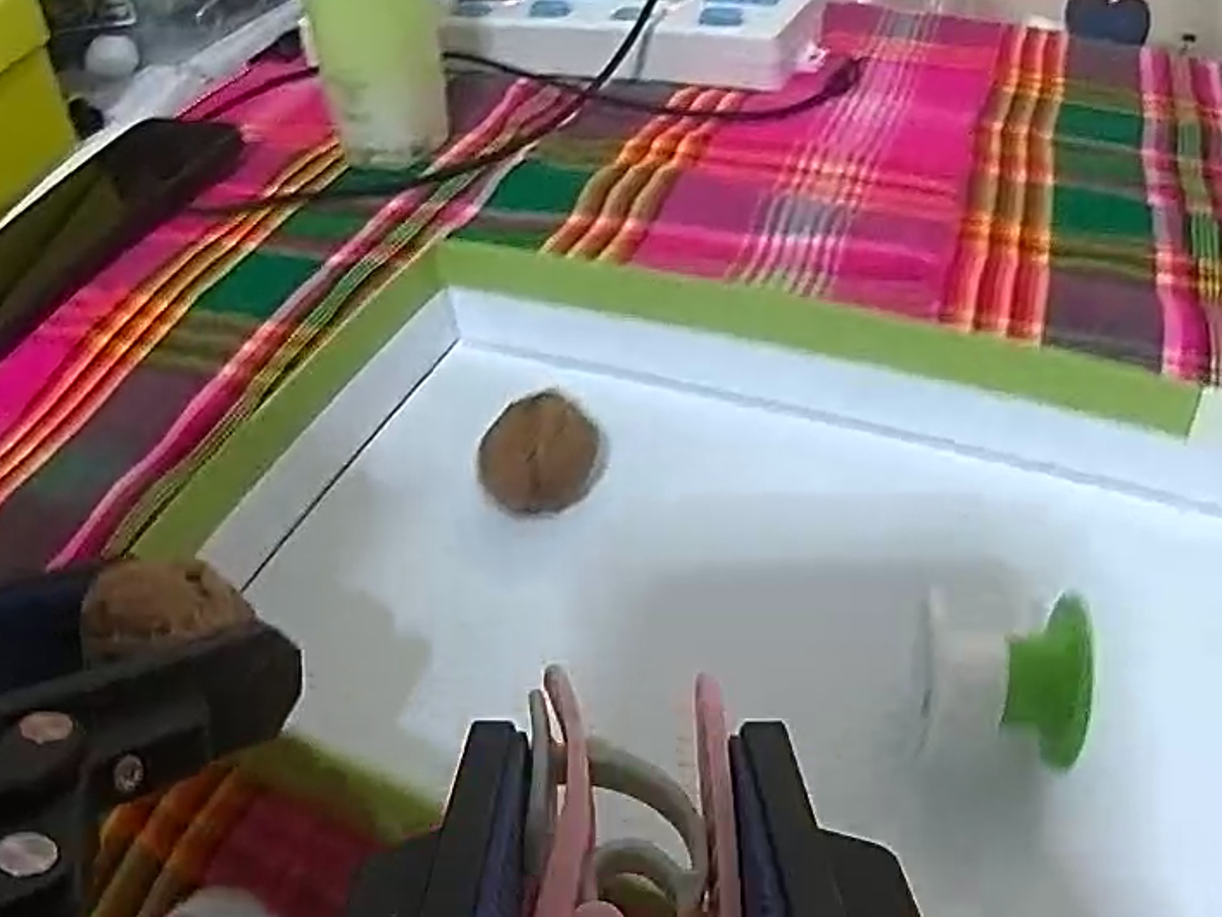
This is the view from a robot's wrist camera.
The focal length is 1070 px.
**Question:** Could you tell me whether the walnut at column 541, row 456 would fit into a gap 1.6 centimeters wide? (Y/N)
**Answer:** N

